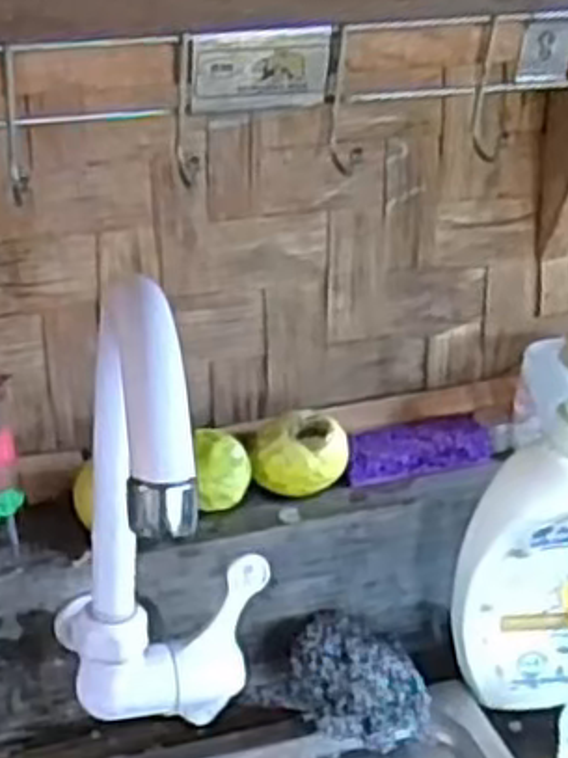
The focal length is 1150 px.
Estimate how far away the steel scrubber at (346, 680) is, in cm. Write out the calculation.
Edge pixels: (259, 646), (431, 715)
Actual size: about 11.2 cm
Size in pixels = sqrt((431 - 259)^2 + (715 - 646)^2) = 185 px
Depth = focal length * actual size / size in pixels = 1150 * 11.2 / 185 = 69.6 cm
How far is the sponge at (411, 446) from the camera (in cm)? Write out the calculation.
Edge pixels: (348, 464), (491, 436)
Actual size: about 9.2 cm
Size in pixels = sqrt((491 - 348)^2 + (464 - 436)^2) = 146 px
Depth = focal length * actual size / size in pixels = 1150 * 9.2 / 146 = 72.5 cm
